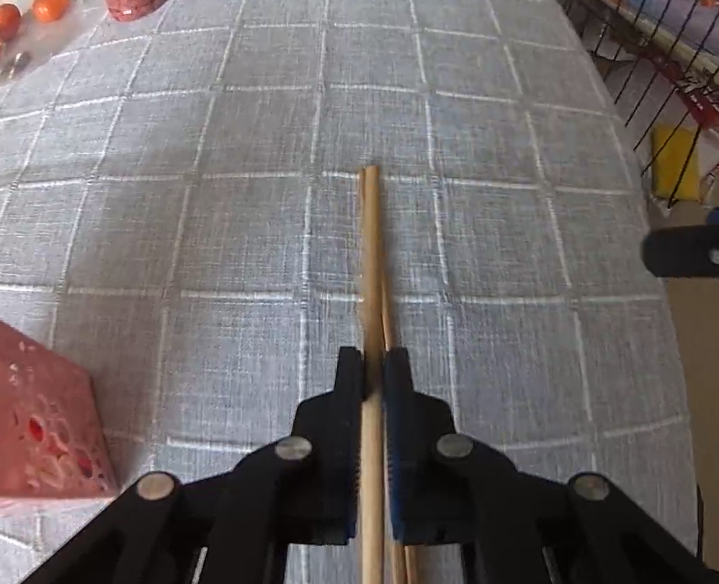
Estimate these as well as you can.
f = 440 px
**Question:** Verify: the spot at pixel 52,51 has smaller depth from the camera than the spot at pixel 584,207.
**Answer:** no

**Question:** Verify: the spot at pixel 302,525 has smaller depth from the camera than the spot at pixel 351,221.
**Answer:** yes

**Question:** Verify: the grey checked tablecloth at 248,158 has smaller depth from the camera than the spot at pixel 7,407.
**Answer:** no

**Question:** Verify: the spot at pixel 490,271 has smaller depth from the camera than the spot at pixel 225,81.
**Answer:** yes

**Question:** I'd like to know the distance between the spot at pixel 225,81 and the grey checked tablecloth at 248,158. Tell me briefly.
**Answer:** 7.1 centimetres

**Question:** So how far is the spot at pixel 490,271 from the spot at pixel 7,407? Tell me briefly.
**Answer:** It's about 22.2 centimetres.

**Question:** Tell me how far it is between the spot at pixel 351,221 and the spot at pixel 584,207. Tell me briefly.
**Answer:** 14.1 centimetres or so.

